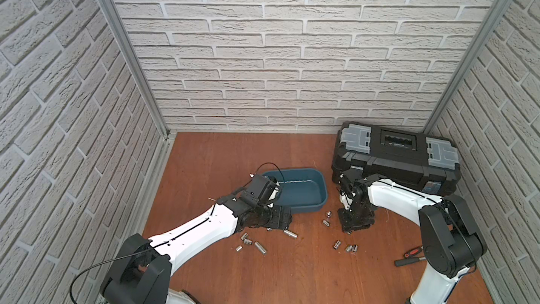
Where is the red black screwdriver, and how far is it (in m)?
(412, 256), 0.876 m
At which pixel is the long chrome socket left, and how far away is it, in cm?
(259, 246), 89.5 cm
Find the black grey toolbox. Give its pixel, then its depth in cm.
(421, 158), 91.2 cm
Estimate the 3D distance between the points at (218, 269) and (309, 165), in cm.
51.8
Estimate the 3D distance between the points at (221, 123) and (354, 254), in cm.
77.5
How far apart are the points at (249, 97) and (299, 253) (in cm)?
63.8
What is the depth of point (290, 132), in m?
1.247
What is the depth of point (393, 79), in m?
1.063
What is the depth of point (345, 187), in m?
0.813
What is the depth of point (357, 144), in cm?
95.2
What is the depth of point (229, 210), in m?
0.595
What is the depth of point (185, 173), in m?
1.091
